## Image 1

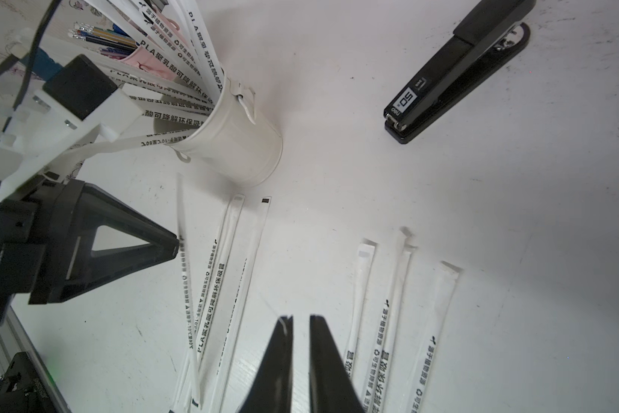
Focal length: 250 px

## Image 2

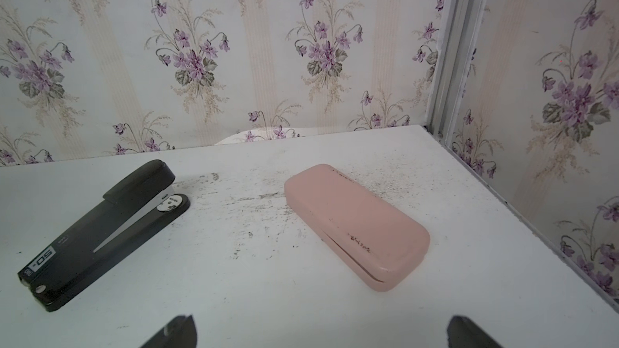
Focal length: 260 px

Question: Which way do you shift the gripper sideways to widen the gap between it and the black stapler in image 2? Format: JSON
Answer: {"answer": "right"}

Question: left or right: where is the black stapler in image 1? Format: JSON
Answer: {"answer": "right"}

